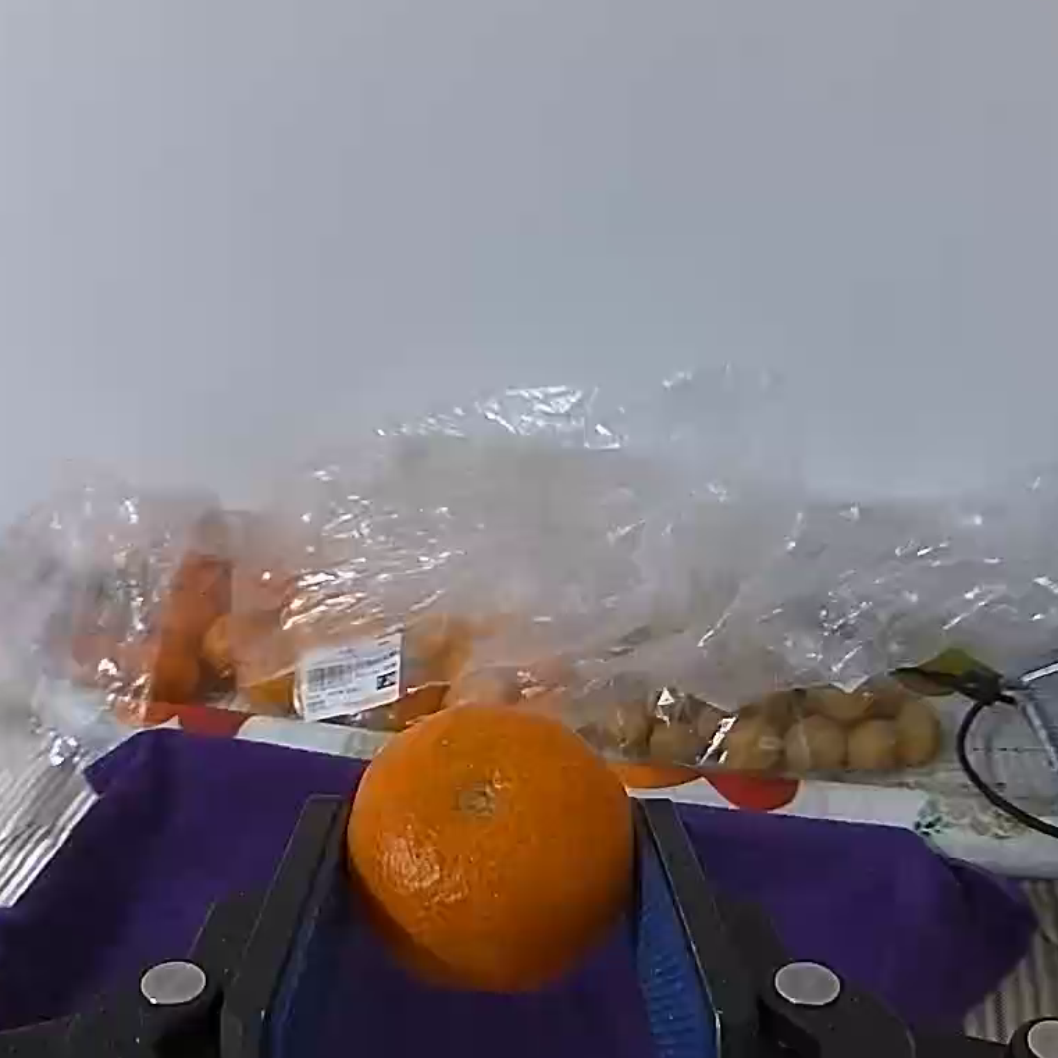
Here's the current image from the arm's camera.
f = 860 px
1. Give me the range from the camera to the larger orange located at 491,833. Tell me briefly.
The depth is 4 inches.
